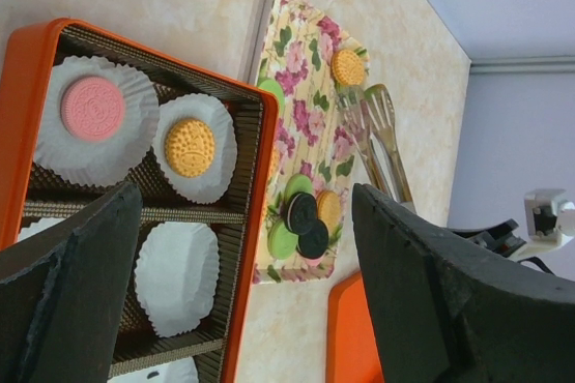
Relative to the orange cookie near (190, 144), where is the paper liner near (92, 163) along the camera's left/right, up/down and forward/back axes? left: 6.1 centimetres, down: 1.2 centimetres, back: 5.5 centimetres
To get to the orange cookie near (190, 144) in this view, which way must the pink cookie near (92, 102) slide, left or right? right
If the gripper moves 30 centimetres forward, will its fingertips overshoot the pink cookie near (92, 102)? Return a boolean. true
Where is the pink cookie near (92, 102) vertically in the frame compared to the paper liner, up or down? up
